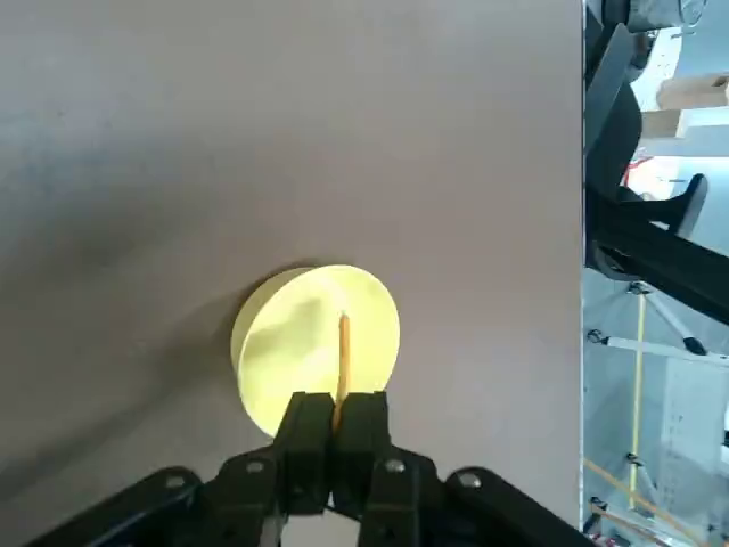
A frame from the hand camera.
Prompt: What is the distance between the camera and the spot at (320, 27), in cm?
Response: 27.9 centimeters

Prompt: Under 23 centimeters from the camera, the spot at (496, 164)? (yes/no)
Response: No

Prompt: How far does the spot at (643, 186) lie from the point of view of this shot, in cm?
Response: 191.8 centimeters

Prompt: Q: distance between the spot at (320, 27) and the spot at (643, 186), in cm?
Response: 206.8 centimeters

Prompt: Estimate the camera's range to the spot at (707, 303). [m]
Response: 0.842 meters

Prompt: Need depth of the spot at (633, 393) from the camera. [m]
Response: 2.678 meters

